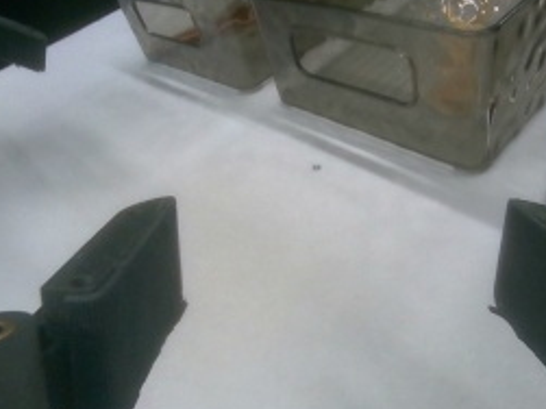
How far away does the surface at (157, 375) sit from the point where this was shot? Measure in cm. ~20.0 centimetres
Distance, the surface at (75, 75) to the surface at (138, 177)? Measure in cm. ~20.0 centimetres
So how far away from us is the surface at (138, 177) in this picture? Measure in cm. ~30.5 centimetres
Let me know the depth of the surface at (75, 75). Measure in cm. ~44.6 centimetres
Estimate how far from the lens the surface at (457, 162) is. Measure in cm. ~23.0 centimetres
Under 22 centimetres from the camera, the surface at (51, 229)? no
